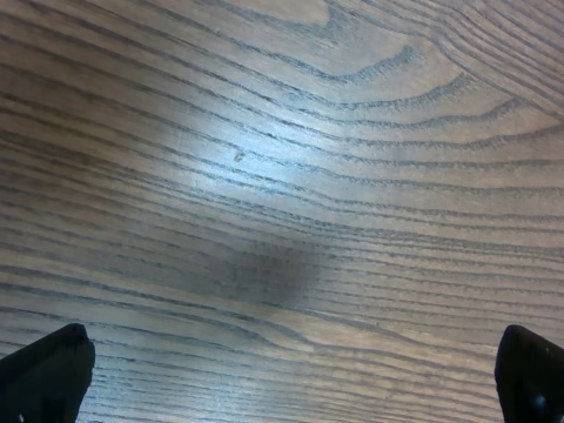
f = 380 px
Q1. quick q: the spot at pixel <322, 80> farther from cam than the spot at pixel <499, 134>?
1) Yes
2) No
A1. 2

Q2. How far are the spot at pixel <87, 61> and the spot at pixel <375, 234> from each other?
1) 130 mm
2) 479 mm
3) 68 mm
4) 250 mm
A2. 1

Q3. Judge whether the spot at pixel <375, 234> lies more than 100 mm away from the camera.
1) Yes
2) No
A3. 1

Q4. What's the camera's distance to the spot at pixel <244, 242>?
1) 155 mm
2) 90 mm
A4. 1

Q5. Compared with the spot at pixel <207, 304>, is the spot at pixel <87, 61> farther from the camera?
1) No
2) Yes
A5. 1

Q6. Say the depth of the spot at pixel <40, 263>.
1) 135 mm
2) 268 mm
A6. 1

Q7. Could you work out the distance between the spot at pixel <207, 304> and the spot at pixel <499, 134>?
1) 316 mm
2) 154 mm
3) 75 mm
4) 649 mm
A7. 2

